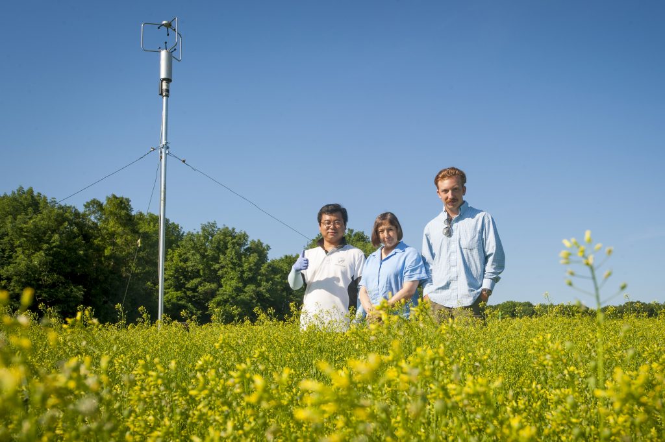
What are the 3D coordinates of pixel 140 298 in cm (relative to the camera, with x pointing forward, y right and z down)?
(3466, -1377, 555)

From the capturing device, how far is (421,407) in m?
1.45

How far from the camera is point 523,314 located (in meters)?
10.8

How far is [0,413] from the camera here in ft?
3.96

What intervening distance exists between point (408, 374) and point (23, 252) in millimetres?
33438

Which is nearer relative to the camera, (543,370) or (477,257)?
(543,370)

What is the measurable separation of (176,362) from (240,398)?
2213mm

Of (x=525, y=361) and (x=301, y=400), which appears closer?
(x=301, y=400)

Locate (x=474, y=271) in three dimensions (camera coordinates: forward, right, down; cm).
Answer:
(566, 166, 59)

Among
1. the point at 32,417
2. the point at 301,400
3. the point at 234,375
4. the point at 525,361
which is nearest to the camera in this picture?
the point at 32,417

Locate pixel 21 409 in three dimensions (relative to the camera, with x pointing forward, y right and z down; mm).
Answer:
(1318, -850, 516)

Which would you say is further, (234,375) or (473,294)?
(473,294)

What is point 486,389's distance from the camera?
5.31 feet

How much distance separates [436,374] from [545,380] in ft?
4.73

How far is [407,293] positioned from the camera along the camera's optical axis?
231 inches

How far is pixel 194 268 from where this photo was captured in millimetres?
42281

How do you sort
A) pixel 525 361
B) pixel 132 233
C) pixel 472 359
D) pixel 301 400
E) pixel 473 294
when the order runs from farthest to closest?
pixel 132 233
pixel 473 294
pixel 525 361
pixel 472 359
pixel 301 400

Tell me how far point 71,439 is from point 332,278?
202 inches

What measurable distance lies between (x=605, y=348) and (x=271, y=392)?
9.29 ft

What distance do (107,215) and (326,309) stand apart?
34899mm

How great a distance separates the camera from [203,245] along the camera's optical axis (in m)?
44.4

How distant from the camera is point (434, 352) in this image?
230cm

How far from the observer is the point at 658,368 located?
7.84 ft
